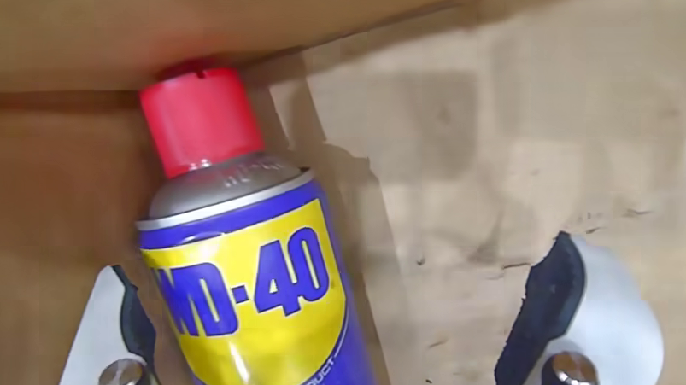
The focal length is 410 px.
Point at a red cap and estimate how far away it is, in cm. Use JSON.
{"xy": [198, 113], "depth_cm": 11.9}
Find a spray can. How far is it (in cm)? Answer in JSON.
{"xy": [236, 236], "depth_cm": 11.2}
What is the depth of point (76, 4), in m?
0.06
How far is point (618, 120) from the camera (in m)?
0.13
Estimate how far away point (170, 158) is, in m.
0.12
